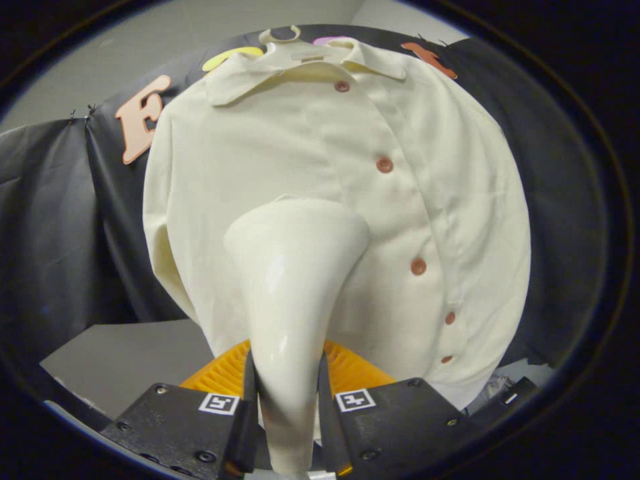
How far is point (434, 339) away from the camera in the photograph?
0.172m

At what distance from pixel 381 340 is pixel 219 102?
295mm

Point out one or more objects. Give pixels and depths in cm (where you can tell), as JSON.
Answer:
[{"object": "pale hanger", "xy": [281, 33]}, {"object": "cream shirt", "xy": [271, 153], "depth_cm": 15.7}, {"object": "black cloth wall", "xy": [44, 220]}, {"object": "cream garment steamer", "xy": [291, 280]}]

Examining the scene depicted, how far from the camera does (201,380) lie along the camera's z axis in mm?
70

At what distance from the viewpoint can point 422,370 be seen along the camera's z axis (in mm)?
175

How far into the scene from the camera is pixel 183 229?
16.1cm

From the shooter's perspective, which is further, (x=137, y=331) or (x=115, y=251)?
(x=115, y=251)

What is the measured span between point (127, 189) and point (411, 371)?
784mm

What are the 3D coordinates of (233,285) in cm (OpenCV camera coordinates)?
(-7.1, 4.3, 16.6)

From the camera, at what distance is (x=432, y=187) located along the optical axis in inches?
6.35

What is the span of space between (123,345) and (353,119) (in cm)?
54.6

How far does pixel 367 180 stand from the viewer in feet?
0.522

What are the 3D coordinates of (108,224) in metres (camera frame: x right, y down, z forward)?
(-0.628, -0.066, 0.424)

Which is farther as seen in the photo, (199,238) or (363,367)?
(199,238)

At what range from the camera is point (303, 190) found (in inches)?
6.31

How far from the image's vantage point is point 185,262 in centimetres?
16.3

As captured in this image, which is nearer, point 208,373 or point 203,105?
point 208,373

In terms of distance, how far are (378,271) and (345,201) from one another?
0.067 metres
